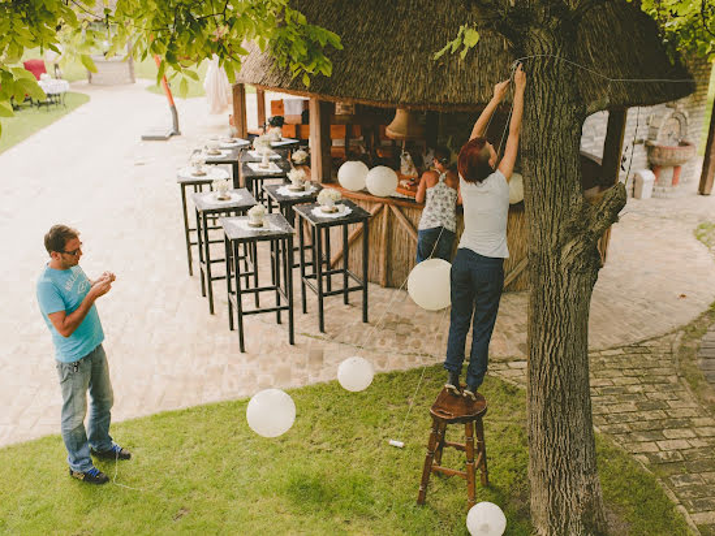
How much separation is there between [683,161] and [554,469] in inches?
416

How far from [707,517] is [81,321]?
475 cm

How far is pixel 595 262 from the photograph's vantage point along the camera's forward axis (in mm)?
4262

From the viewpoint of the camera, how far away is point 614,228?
11.4 meters

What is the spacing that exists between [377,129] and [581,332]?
24.9ft

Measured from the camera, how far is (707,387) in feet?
21.5

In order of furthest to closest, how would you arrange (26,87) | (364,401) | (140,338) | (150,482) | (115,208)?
(115,208) → (140,338) → (364,401) → (150,482) → (26,87)

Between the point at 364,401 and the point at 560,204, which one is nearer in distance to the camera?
the point at 560,204

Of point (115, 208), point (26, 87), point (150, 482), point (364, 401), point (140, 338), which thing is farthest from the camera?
point (115, 208)

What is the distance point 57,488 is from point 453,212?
4.83m

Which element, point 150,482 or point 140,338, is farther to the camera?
point 140,338

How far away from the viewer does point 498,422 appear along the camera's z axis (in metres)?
5.93

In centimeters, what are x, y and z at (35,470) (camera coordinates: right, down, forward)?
(-254, 160, 527)

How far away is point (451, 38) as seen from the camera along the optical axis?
742 cm

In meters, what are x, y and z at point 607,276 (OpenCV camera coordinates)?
(3.59, 0.12, 9.41)

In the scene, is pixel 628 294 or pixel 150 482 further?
pixel 628 294

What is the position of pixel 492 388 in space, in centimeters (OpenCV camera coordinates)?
(134, 119, 649)

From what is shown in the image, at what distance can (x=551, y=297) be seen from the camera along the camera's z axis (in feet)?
14.2

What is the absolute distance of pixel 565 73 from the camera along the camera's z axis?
4087 mm

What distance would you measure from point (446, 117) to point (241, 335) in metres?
5.34

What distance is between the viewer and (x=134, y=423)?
19.4 feet

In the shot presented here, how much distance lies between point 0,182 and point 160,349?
8828 mm

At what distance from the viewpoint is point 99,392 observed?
513 centimetres
